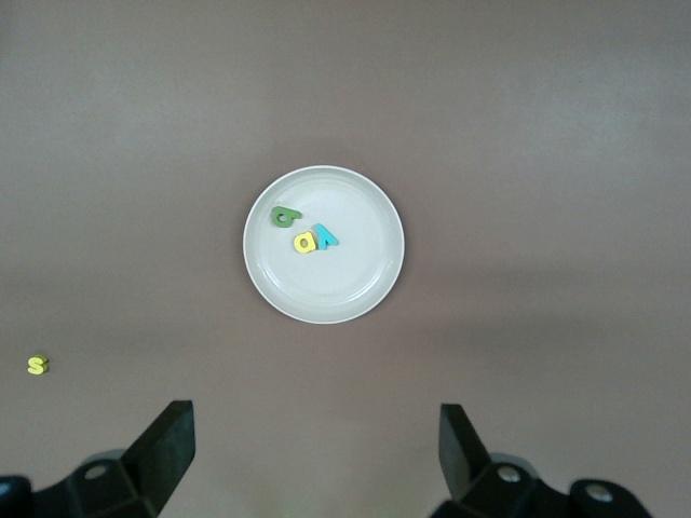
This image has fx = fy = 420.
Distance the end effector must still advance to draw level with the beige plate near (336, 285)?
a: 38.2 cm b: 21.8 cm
a
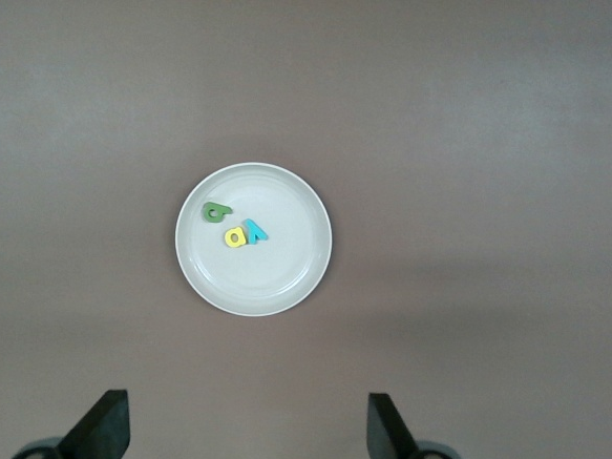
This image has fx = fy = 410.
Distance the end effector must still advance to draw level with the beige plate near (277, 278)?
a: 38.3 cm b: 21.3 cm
a
